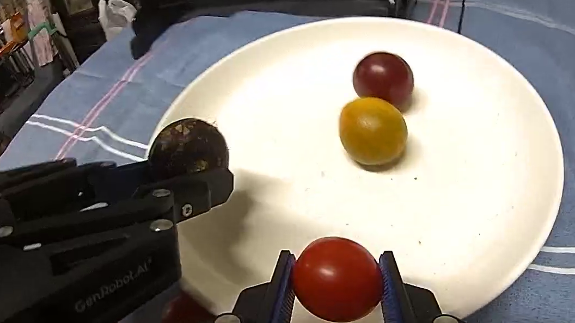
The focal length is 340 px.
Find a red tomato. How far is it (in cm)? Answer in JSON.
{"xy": [336, 275], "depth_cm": 10.1}
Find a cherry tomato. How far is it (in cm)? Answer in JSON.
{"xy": [382, 74], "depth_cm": 20.4}
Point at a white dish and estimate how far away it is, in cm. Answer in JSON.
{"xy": [466, 209], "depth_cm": 17.3}
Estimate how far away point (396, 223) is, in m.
0.175
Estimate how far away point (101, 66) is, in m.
0.368
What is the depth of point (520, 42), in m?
0.281
